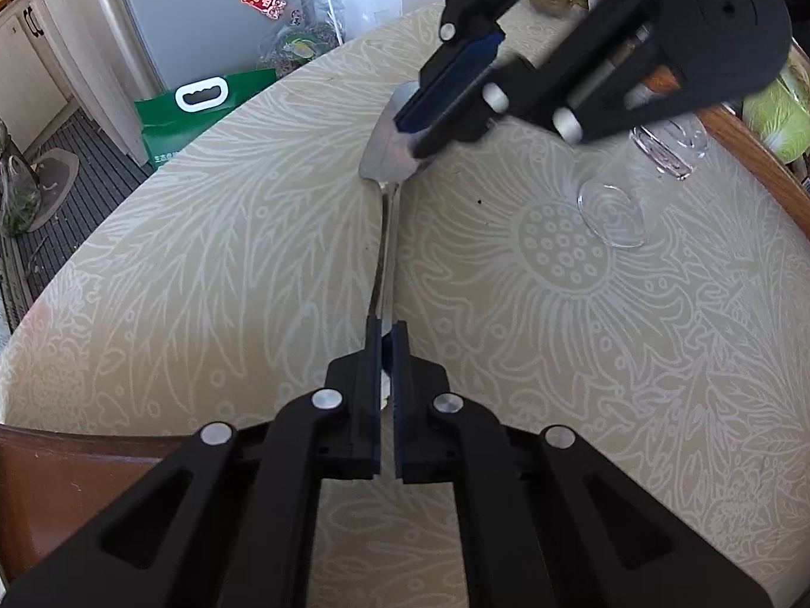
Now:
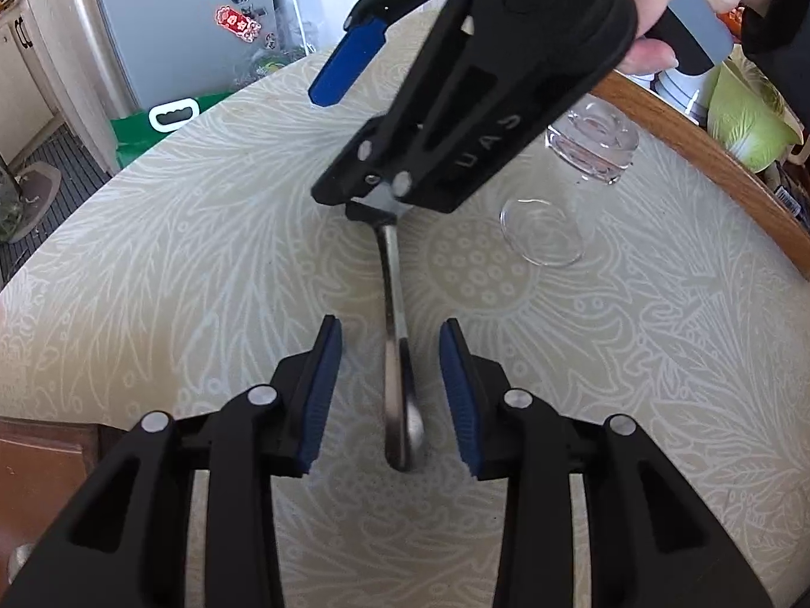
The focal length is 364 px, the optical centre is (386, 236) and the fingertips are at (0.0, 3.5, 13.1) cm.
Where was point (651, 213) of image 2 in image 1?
[700, 200]
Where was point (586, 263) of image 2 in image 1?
[651, 246]
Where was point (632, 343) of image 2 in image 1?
[691, 320]
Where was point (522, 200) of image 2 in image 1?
[595, 186]
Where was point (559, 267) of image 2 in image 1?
[630, 250]
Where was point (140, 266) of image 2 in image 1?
[216, 256]
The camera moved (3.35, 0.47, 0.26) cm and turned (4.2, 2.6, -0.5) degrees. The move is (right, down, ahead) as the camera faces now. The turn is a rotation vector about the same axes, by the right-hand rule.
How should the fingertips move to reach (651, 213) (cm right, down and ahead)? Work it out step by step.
Same point in image 1: (700, 200)
Lens distortion: too large to triangulate
Depth ≈ 16.5 cm
Right of the camera ≈ 15.0 cm
Down from the camera ≈ -1.3 cm
From the fingertips = (right, down, depth) - fingertips = (15.0, -1.3, 16.5) - (0.0, 3.5, 13.1) = (15.0, -4.8, 3.4) cm
Would the fingertips close on that exact spot? no
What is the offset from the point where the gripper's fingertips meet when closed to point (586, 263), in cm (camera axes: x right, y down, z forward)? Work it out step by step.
Same point in image 1: (651, 246)
Lens distortion: too large to triangulate
Depth ≈ 14.7 cm
Right of the camera ≈ 9.1 cm
Down from the camera ≈ 1.2 cm
From the fingertips = (right, down, depth) - fingertips = (9.1, 1.2, 14.7) - (0.0, 3.5, 13.1) = (9.1, -2.3, 1.6) cm
Would the fingertips close on that exact spot? no
